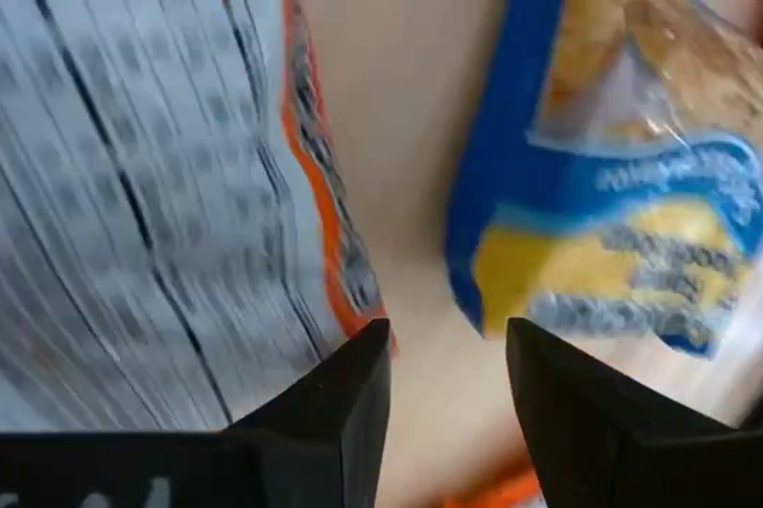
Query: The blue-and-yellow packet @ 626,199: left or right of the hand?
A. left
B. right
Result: B. right
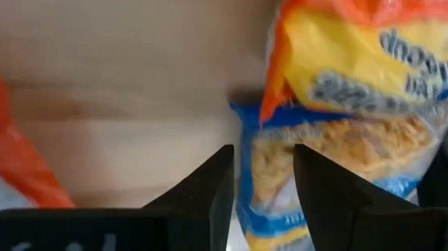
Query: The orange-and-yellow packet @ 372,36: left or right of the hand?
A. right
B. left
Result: A. right
